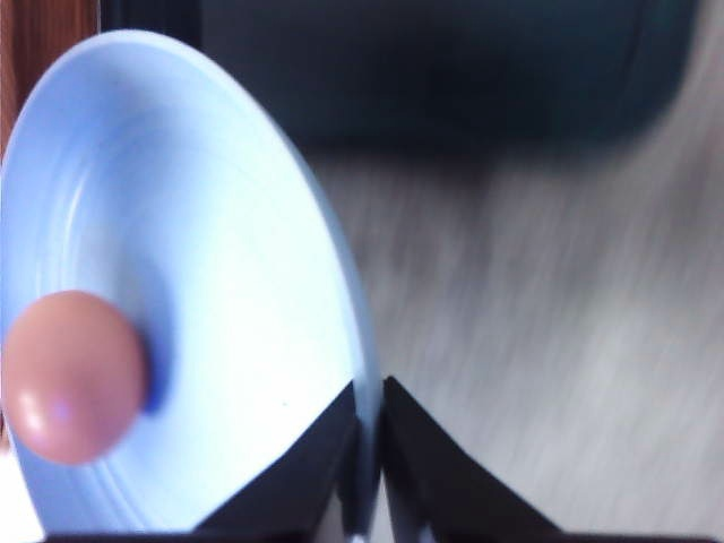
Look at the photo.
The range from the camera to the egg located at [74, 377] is 16.0 cm.
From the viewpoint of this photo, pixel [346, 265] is 9.3 cm away.
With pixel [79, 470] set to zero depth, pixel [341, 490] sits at -11.2 cm.
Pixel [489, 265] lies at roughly 17.4 cm from the camera.
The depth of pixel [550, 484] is 17.1 cm.
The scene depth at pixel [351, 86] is 19.0 cm.
